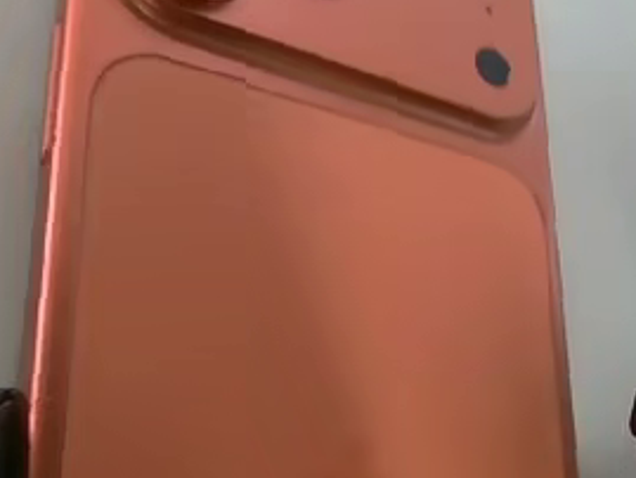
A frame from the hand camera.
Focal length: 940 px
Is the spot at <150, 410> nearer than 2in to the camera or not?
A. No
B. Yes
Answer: A
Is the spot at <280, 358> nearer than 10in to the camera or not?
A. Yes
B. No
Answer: A
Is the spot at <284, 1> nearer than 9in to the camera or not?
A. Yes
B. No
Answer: A
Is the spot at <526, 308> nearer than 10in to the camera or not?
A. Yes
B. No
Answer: A
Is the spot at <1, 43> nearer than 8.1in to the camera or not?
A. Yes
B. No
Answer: A
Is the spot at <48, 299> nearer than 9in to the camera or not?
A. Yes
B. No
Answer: A
